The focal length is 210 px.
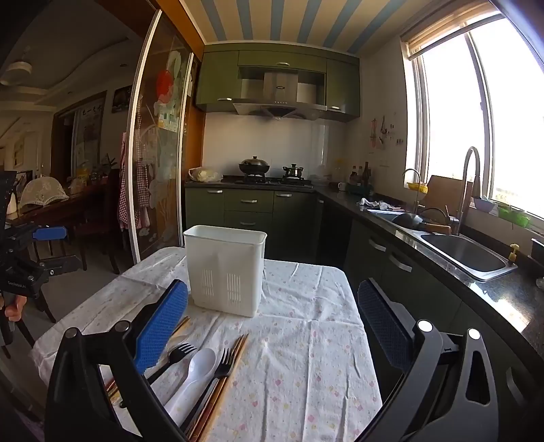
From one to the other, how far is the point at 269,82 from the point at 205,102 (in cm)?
70.1

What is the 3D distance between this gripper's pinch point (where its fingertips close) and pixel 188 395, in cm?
23.0

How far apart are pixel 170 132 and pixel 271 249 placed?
1.473 meters

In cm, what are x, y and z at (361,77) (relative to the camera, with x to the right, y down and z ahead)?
(102.9, -165.4, 175.1)

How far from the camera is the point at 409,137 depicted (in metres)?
1.245

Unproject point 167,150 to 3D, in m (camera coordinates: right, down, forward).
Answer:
(-0.846, -0.609, 1.499)

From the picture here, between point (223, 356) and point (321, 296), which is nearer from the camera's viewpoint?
point (223, 356)

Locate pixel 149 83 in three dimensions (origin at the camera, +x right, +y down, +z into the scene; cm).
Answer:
(-81.0, -94.7, 99.2)

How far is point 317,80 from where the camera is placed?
1.959 m

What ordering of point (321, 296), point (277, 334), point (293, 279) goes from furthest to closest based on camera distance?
point (293, 279) → point (321, 296) → point (277, 334)

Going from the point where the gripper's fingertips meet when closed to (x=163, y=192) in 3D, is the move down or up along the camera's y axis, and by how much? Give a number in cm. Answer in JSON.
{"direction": "up", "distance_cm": 29.6}

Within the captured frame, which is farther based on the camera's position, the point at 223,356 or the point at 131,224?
the point at 131,224

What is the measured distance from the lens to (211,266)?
13.80 inches

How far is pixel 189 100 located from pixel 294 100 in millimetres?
1077

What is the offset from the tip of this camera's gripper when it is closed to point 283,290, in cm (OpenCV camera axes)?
(3.0, 11.9, 34.5)

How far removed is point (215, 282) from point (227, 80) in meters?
2.161

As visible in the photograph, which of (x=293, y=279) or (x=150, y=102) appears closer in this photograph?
(x=293, y=279)

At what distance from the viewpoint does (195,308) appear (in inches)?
15.04

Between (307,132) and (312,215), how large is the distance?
1058 mm

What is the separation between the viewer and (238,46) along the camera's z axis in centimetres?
162.7

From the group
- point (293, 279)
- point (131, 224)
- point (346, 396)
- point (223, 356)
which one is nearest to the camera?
point (346, 396)

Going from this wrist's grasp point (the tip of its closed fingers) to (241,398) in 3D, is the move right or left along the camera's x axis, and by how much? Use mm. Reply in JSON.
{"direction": "left", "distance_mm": 39}

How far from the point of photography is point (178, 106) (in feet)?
5.031

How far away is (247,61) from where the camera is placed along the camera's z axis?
170.3 centimetres

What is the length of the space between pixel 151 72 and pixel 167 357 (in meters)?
1.568

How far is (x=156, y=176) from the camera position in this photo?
1.385 meters

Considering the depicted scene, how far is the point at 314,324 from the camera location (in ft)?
1.176
